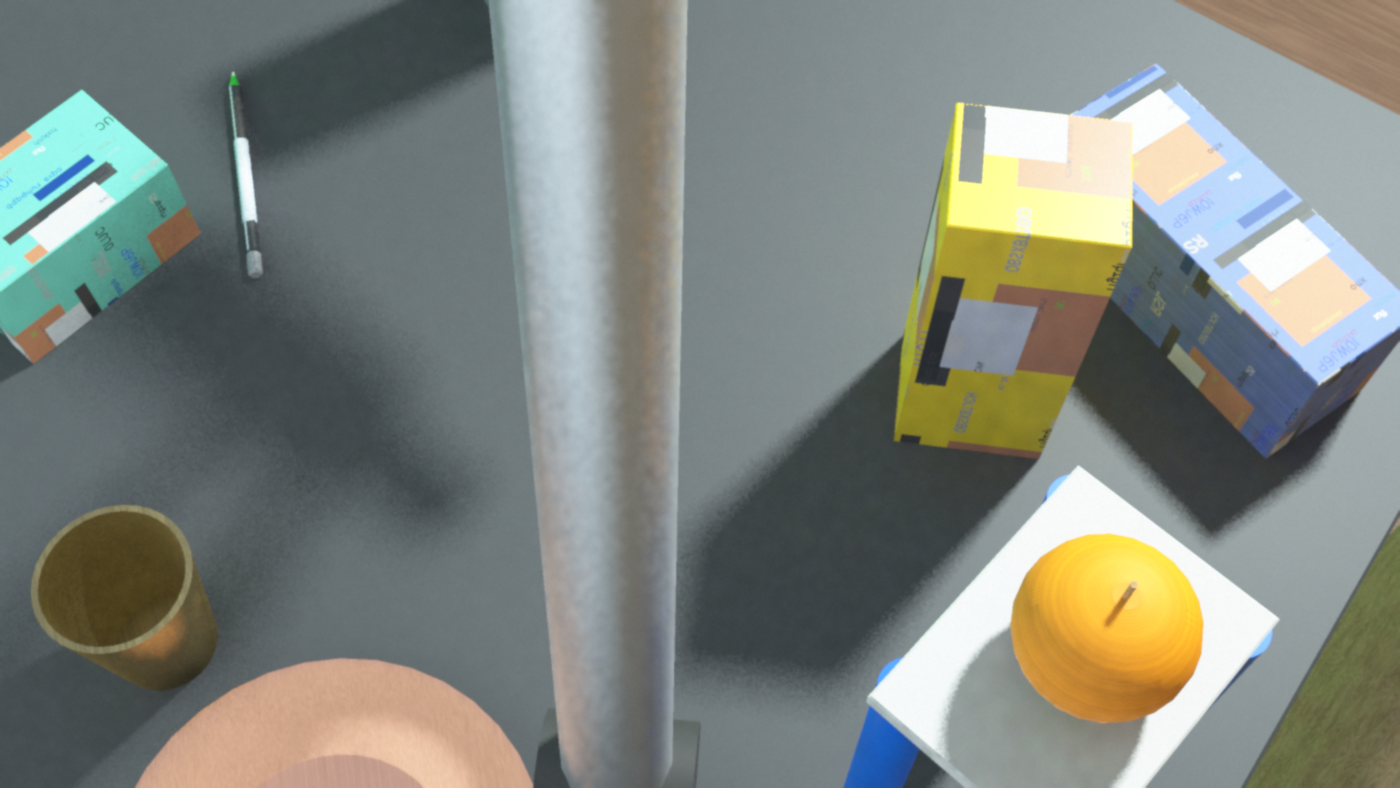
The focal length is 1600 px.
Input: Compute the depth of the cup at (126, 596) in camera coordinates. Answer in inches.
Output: 30.4 inches
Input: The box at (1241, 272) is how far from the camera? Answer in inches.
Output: 31.1 inches
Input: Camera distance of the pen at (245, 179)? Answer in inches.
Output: 35.5 inches
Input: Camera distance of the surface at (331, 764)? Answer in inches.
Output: 29.5 inches
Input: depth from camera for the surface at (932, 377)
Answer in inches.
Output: 30.3 inches
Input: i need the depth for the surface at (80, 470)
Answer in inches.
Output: 32.4 inches
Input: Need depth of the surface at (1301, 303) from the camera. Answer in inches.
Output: 30.7 inches
